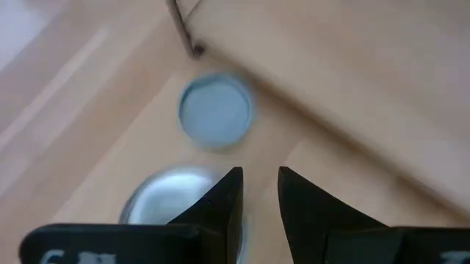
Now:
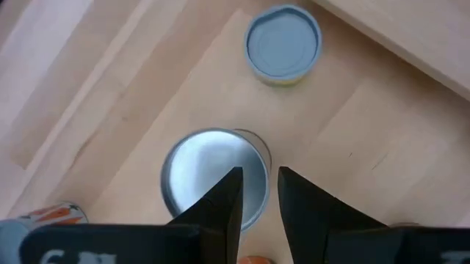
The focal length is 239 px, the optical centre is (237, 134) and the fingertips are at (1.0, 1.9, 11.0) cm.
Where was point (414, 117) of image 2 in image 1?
[350, 175]
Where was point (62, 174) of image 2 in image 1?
out of view
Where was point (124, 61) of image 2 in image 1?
[47, 120]
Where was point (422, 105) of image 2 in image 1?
[353, 165]
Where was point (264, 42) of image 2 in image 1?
[198, 107]
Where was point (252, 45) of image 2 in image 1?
[187, 109]
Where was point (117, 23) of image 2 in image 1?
[41, 82]
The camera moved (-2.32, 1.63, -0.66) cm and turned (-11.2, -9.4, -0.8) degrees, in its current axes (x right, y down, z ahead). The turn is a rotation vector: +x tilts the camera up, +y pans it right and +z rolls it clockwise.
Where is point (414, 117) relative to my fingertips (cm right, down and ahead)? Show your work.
Match in image 1: (350, 175)
Lens distortion: small, but the shift is too small to rely on once the turn is undone
Depth: about 21.4 cm
Right of the camera: about 16.1 cm
Down from the camera: about -1.5 cm
Offset = (right, down, depth) - fingertips = (16.1, -1.5, 21.4) - (1.0, 1.9, 11.0) = (15.1, -3.4, 10.4) cm
Would the fingertips close on that exact spot? no
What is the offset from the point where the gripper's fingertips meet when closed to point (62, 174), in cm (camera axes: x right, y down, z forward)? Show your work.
Match in image 1: out of view, so can't triangulate
Depth: about 26.3 cm
Right of the camera: about -19.5 cm
Down from the camera: about 4.5 cm
Offset = (right, down, depth) - fingertips = (-19.5, 4.5, 26.3) - (1.0, 1.9, 11.0) = (-20.5, 2.6, 15.3) cm
Would the fingertips close on that exact spot? no
